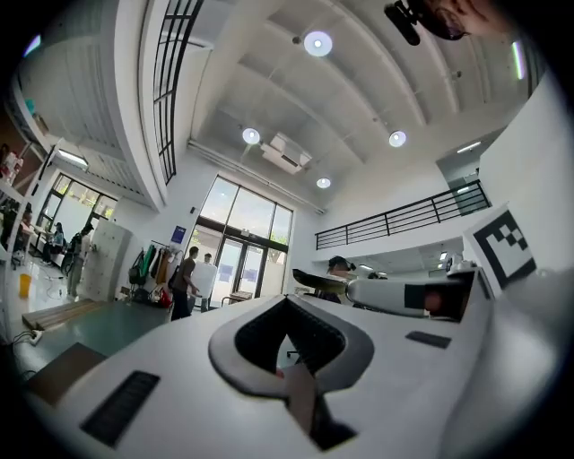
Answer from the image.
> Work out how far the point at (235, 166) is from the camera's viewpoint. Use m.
4.33
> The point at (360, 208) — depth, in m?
4.75
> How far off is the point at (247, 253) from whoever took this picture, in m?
4.55
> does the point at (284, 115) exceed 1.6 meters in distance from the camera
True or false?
True.
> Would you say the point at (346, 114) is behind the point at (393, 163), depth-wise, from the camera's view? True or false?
False.
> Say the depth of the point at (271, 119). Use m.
3.80
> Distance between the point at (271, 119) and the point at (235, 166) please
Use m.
2.01
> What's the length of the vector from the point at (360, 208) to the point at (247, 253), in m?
4.47
